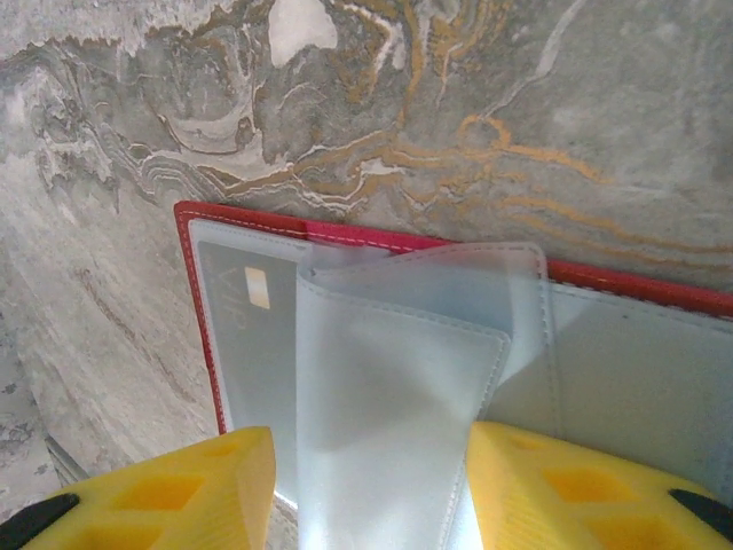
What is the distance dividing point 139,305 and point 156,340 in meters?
0.02

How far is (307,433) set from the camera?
12.4cm

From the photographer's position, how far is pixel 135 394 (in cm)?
25.4

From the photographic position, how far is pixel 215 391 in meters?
0.18

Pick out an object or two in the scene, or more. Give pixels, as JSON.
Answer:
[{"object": "raised clear plastic sleeve", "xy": [401, 413]}]

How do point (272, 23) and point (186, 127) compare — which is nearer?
point (272, 23)

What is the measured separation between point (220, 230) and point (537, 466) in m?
0.11

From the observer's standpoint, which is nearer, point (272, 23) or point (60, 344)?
point (272, 23)

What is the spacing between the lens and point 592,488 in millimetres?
71

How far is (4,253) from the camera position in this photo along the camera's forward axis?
1.241 ft

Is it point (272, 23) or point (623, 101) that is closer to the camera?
point (623, 101)

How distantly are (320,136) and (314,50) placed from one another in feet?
0.06

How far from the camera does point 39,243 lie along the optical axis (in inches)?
11.53

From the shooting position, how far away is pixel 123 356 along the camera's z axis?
247 millimetres

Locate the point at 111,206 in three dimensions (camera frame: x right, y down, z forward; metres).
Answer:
(-0.112, -0.030, 0.194)

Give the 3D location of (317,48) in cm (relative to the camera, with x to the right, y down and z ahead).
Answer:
(-1.1, -4.9, 9.5)

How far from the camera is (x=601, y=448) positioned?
3.19 inches

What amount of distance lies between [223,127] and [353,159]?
0.05m
